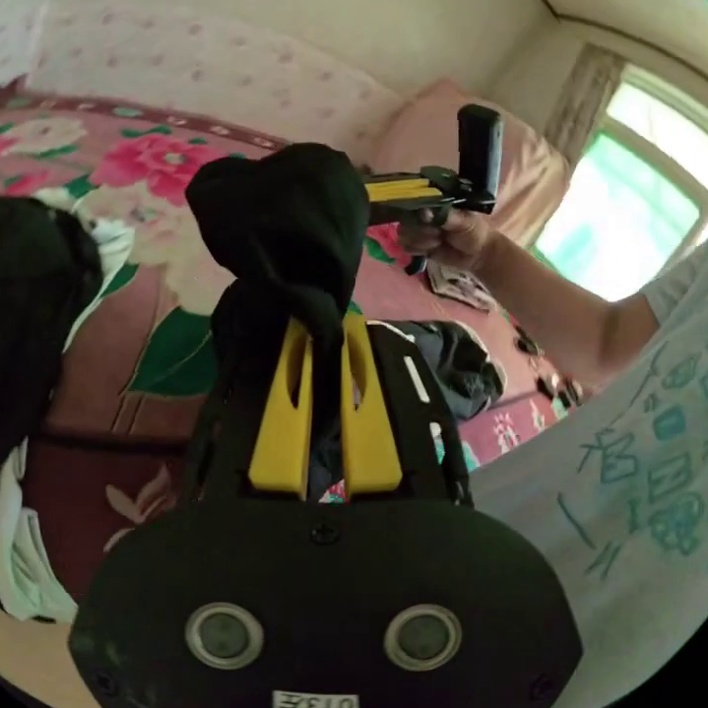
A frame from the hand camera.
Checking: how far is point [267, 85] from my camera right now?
about 102.1 cm
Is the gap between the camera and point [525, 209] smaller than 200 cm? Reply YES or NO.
YES
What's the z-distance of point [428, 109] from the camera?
about 125.7 cm
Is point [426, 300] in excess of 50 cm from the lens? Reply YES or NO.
YES
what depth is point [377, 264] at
about 90.3 cm
